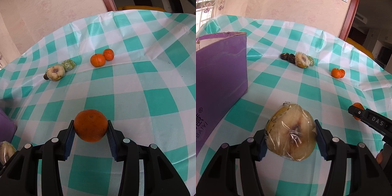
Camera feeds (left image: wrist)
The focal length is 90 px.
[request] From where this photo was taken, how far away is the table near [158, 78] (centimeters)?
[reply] 17.0 centimeters
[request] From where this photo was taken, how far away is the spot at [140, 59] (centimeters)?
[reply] 23.5 centimeters
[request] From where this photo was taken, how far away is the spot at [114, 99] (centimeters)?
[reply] 16.9 centimeters
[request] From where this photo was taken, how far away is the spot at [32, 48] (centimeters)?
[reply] 36.8 centimeters
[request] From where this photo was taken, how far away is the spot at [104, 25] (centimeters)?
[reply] 28.0 centimeters
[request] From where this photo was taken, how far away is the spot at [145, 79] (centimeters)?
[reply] 17.9 centimeters
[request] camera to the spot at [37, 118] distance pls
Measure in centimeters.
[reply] 19.4 centimeters
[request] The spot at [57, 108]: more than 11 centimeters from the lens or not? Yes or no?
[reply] yes
